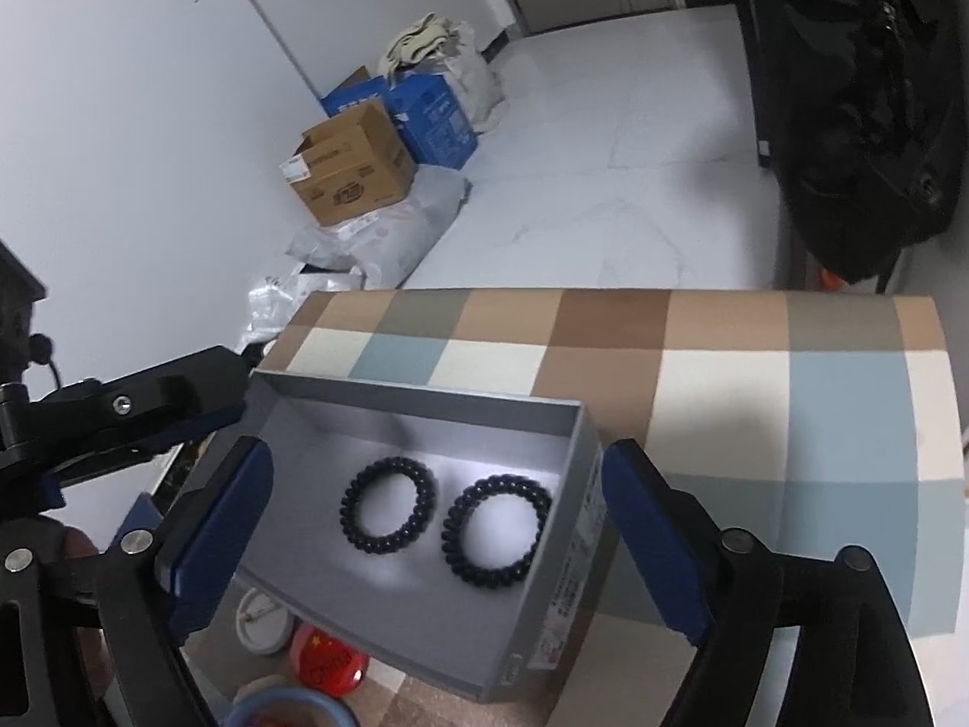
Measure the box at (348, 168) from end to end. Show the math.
Actual size ~ 29.3 cm
Edges: (299, 196), (400, 139)
Size in pixels = sqrt((400 - 299)**2 + (196 - 139)**2) = 116 px
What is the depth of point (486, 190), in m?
1.231
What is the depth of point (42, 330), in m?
0.700
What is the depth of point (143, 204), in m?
0.874
